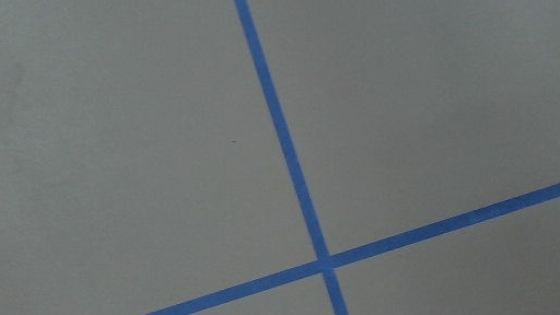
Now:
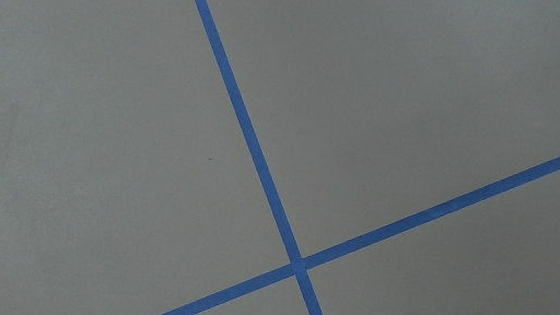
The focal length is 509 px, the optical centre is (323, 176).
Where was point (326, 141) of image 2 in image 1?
[362, 131]
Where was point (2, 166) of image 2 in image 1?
[5, 132]
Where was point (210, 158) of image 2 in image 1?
[235, 140]
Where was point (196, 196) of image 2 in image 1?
[218, 180]
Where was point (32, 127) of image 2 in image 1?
[38, 90]
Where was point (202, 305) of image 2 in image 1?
[221, 298]
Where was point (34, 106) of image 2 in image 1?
[41, 67]
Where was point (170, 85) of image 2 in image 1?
[194, 55]
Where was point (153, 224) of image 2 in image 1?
[171, 208]
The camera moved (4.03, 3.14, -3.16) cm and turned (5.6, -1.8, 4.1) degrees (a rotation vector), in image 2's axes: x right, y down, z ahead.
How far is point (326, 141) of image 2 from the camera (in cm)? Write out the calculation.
In image 1: (362, 131)
Lens distortion: small
Corrected for the turn = (362, 131) rotated by (-5.6, 1.8, -4.1) degrees = (376, 178)
Parallax in x = 376 − 326 = 50 px
Pixels from centre = 376 − 323 = 53 px
Depth = (focal length × move right − pixels from centre × move ahead) / parallax = (509 × 4.03 − 53 × (-3.16)) / 50 = (2051.27 − (-167.48)) / 50 = 2218.75 / 50 = 44.4 cm
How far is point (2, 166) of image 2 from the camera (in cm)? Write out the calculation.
In image 1: (5, 132)
Lens distortion: small
Corrected for the turn = (5, 132) rotated by (-5.6, 1.8, -4.1) degrees = (27, 204)
Parallax in y = 204 − 166 = 38 px
Pixels from centre = 204 − 176 = 28 px
Depth = (focal length × move down − pixels from centre × move ahead) / parallax = (509 × 3.14 − 28 × (-3.16)) / 38 = (1598.26 − (-88.48)) / 38 = 1686.74 / 38 = 44.4 cm
